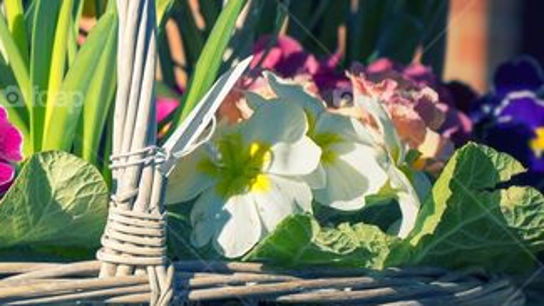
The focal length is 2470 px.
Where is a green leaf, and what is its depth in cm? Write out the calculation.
Pixel: (477, 218)
Endpoints: (387, 260), (539, 193)
Apparent size = √((539 - 387)² + (260 - 193)²) = 166 px
True size ≈ 5.4 cm
Depth = focal length · true size / apparent size = 2470 · 5.4 / 166 = 80.3 cm
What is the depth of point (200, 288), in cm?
75.3
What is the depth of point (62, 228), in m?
0.775
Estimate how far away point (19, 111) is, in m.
0.830
